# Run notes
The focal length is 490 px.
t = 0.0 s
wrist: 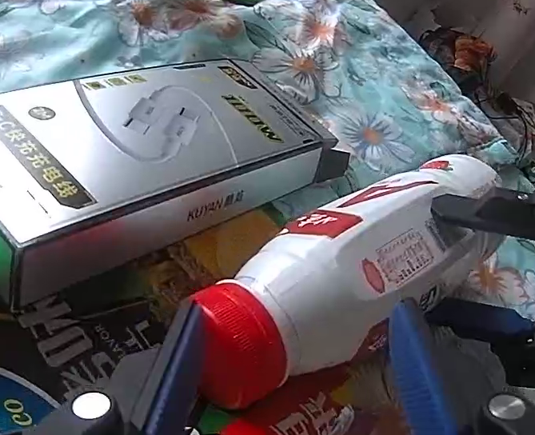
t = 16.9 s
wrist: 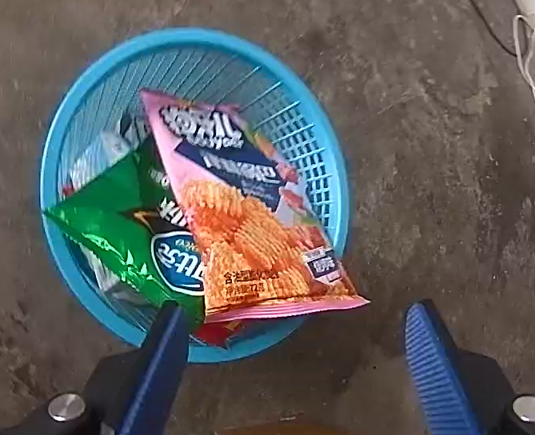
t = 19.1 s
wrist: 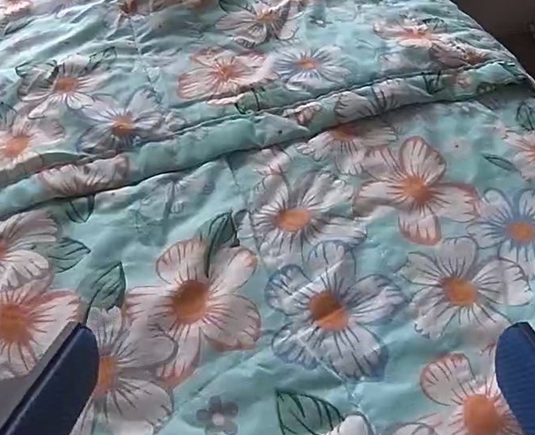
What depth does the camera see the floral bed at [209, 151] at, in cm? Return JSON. {"value_cm": 28.7}
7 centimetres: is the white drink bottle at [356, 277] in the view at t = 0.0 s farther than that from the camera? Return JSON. {"value": true}
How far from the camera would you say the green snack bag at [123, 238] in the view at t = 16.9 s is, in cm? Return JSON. {"value_cm": 32.1}
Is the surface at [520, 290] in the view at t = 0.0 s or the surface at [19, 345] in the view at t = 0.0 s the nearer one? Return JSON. {"value": "surface at [19, 345] in the view at t = 0.0 s"}
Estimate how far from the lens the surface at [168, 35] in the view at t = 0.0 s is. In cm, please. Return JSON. {"value_cm": 30.8}
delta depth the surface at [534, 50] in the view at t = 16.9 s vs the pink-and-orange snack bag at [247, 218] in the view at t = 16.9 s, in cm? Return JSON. {"value_cm": 74.4}
